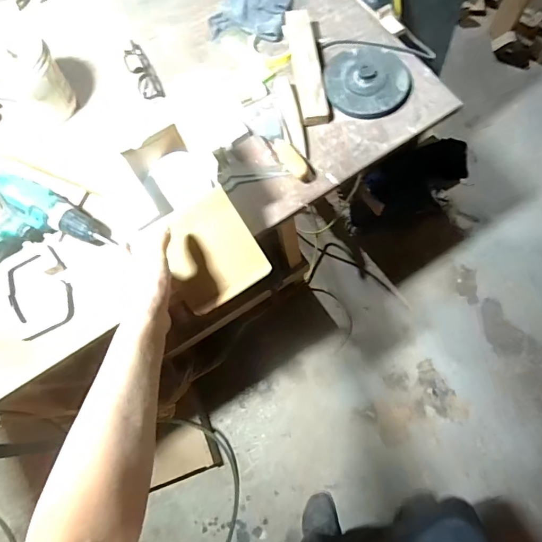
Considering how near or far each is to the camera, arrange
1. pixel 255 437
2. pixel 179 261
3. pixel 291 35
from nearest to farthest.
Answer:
pixel 179 261
pixel 291 35
pixel 255 437

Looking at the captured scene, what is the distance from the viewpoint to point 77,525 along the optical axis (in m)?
0.33

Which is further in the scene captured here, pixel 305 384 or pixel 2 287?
pixel 305 384

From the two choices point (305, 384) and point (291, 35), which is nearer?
point (291, 35)

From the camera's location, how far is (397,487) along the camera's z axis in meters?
1.26

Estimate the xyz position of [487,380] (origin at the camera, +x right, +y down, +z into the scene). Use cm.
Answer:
(75.4, 38.4, 135.7)

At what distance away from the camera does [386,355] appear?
146.3 cm

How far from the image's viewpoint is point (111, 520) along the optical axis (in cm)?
34.8

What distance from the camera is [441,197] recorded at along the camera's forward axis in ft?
5.45

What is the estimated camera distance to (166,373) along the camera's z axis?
129.7 cm

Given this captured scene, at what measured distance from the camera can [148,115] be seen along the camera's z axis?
832 millimetres

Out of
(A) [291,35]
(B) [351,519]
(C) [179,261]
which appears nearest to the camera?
(C) [179,261]

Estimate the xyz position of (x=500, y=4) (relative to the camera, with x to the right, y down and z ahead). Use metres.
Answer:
(1.069, -1.219, 1.939)

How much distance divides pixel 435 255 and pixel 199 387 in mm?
993

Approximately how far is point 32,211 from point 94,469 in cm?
48.9

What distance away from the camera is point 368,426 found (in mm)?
1339

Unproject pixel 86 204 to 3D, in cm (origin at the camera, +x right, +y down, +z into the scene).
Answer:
(-30.8, -10.9, 75.5)

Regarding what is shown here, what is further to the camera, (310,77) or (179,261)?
(310,77)

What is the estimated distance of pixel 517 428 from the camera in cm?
129.4

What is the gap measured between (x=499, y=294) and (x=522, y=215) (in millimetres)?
352

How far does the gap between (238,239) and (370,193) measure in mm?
856

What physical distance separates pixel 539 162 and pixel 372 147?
4.575 feet

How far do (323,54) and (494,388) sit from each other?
1177 millimetres
